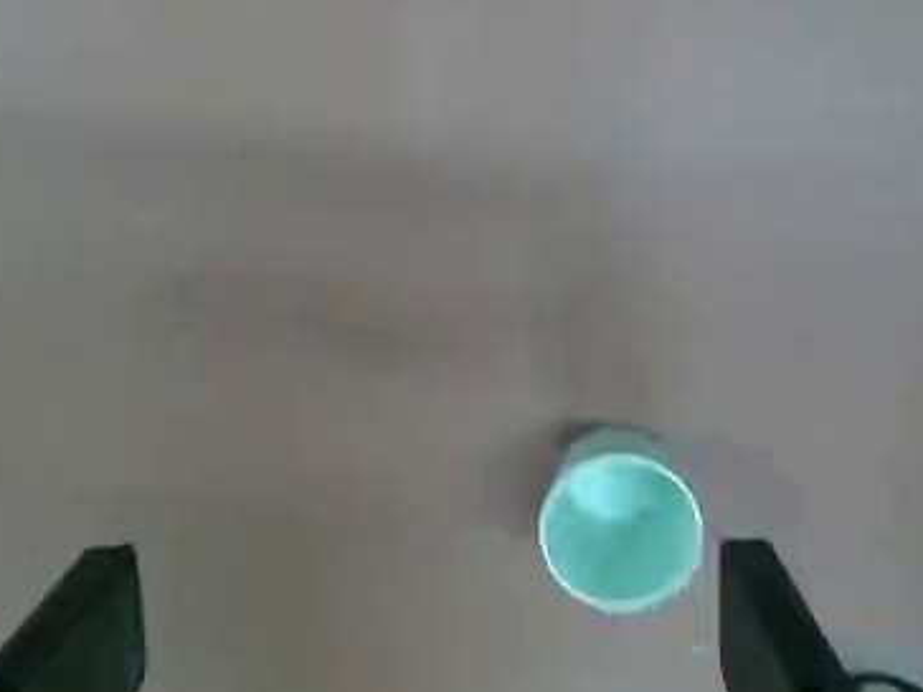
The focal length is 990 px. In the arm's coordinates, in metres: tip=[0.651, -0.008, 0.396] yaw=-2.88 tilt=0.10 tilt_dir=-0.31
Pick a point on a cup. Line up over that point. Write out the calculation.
Cup: pixel (622, 525)
Going straight down, the gripper lands at: (539, 258)
Error right in the image ~ 0.046 m
Error up in the image ~ -0.146 m
Image right, in the arm's axes = (cos(yaw), sin(yaw)) = (cos(-2.88), sin(-2.88)) = (-0.966, -0.259)
Image up, in the arm's axes = (-sin(yaw), cos(yaw)) = (0.259, -0.966)
Move = error right * image right + error up * image up = 0.046 * (-0.966, -0.259) + (-0.146) * (0.259, -0.966) = (-0.082, 0.129) m
Goal = tip + move = (0.651, -0.008) + (-0.082, 0.129) = (0.569, 0.121) m
Distance to move = sqrt((-0.082)**2 + 0.129**2) = 0.153 m
Lined up before moving (within 0.02 m)? 0.153 >= 0.02, so no
